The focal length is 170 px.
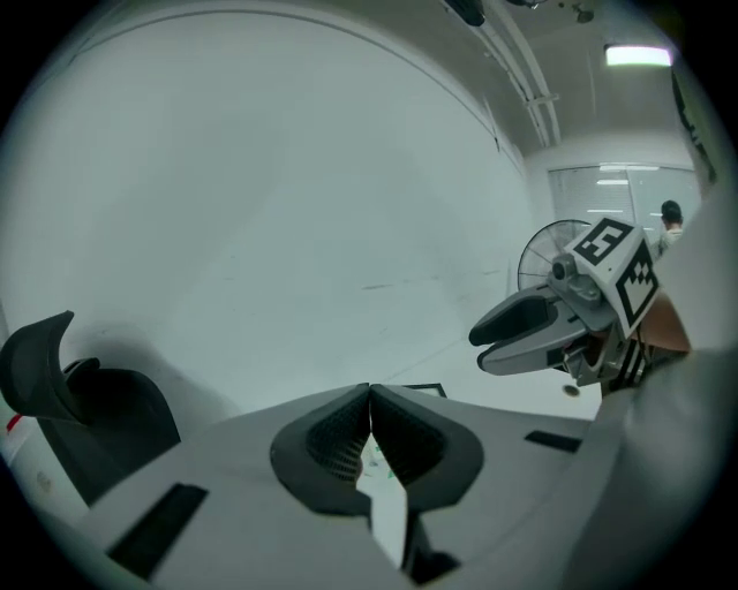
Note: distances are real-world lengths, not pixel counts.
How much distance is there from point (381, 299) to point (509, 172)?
1717 mm

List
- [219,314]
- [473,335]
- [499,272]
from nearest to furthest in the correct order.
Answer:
[473,335], [219,314], [499,272]

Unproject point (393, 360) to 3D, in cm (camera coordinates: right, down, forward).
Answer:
(8.1, 21.3, 54.6)

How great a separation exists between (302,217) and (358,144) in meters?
0.274

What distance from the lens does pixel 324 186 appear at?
36.9 cm

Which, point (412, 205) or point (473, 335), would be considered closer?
point (473, 335)

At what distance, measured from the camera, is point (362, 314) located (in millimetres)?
465

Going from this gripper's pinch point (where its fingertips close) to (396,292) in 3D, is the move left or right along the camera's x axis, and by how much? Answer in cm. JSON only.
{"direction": "right", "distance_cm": 7.3}

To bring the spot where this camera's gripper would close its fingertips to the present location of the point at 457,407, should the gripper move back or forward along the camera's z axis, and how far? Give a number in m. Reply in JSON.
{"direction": "back", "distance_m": 0.041}

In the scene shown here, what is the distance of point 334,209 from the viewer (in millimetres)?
391

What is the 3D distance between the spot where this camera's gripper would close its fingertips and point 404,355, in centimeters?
49.7

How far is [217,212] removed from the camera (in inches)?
10.32

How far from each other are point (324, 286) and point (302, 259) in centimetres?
7.9

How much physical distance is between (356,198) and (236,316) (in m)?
0.396

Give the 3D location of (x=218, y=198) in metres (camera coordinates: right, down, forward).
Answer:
(-0.302, -0.194, 0.258)

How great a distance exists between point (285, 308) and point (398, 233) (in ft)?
1.220

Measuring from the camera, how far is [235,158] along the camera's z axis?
0.257 metres

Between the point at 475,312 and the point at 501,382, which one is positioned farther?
the point at 501,382

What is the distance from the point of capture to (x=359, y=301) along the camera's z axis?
45.5cm

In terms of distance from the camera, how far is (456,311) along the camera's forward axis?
0.713 meters

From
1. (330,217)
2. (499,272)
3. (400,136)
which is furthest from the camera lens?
(499,272)

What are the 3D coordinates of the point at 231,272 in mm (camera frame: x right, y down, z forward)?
(-276, -45, 294)

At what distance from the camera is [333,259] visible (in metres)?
0.406

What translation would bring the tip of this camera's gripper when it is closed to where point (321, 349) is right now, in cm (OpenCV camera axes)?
(-12.7, 8.3, 30.4)

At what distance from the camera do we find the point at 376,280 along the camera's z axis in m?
0.477

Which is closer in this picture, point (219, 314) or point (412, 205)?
point (219, 314)

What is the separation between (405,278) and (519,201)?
174.4 centimetres
